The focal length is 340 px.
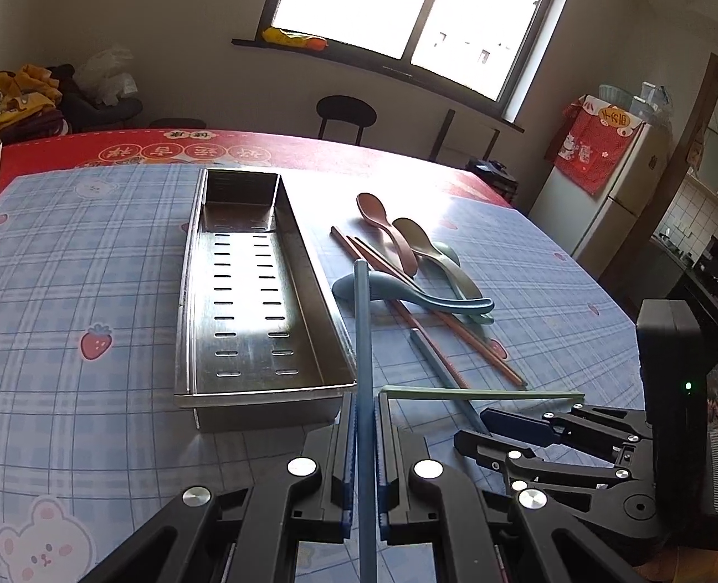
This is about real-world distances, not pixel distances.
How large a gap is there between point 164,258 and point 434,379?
24.1 cm

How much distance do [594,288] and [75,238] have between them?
0.76m

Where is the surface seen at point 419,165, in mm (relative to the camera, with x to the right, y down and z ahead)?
(136, -290, 735)

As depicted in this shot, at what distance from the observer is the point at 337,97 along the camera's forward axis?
3.967 feet

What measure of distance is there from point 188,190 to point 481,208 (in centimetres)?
52.2

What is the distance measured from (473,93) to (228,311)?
1.86 m

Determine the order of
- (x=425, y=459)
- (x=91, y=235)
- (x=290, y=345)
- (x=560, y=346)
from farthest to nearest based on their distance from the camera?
(x=560, y=346) > (x=91, y=235) > (x=290, y=345) > (x=425, y=459)

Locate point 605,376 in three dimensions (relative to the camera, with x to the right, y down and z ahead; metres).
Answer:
(0.294, 0.096, 0.319)

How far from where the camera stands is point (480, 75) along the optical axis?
153.2cm

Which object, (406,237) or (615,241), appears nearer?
(406,237)

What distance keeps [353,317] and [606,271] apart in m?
2.24

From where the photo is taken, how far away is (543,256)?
54.4 cm

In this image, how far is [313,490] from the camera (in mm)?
71

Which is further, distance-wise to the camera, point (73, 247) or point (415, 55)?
point (415, 55)

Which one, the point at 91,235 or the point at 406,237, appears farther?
the point at 406,237

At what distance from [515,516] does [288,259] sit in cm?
27.0

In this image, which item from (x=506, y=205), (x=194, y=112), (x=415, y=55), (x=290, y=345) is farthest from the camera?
(x=415, y=55)

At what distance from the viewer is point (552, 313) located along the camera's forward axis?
1.270 ft

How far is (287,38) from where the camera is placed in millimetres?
1009

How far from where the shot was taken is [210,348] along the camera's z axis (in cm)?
20.4

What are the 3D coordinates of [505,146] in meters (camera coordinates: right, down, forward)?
(0.836, -0.846, 1.716)

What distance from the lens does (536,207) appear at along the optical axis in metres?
1.88

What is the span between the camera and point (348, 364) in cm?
17.8
